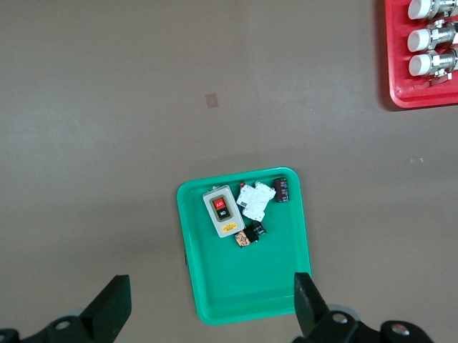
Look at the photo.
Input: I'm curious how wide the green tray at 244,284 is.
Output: Around 26.3 centimeters, I'd say.
